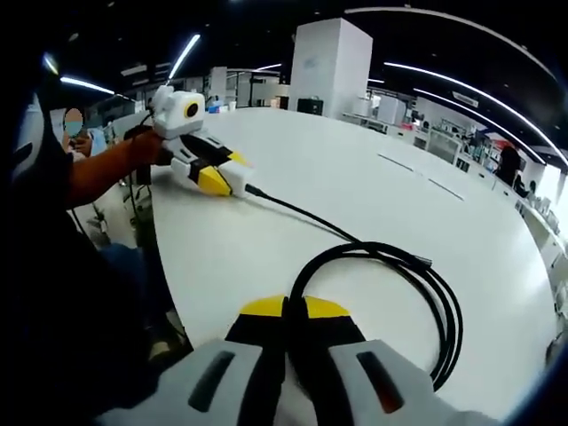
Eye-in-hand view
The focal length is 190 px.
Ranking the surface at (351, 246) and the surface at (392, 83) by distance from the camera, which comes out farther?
The surface at (392, 83)
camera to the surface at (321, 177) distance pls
328 mm
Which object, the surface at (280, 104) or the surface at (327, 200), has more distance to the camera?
The surface at (280, 104)
